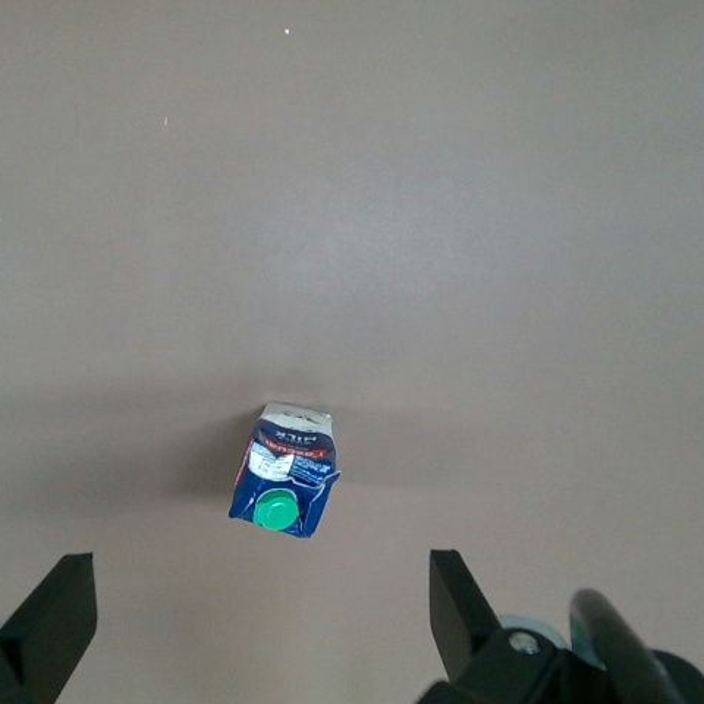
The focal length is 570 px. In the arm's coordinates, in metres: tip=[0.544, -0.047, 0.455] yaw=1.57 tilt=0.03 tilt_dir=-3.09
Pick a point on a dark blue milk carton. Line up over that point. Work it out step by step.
Dark blue milk carton: pixel (288, 475)
Spot straight below the gripper: (286, 375)
Gap right in the picture ≈ 0.003 m
Gap up in the picture ≈ -0.052 m
Picture right, in the arm's axes = (cos(yaw), sin(yaw)) = (cos(1.57), sin(1.57)) = (0.001, 1.000)
Picture up, in the arm's axes = (-sin(yaw), cos(yaw)) = (-1.000, 0.001)
Move = gap right · picture right + gap up · picture up = 0.003 · (0.001, 1.000) + (-0.052) · (-1.000, 0.001) = (0.052, 0.003) m
Target = tip + move = (0.544, -0.047) + (0.052, 0.003) = (0.596, -0.044) m
Distance to move = √(0.052² + 0.003²) = 0.052 m
Lined up before moving (within 0.02 m)? 0.052 ≥ 0.02, so no
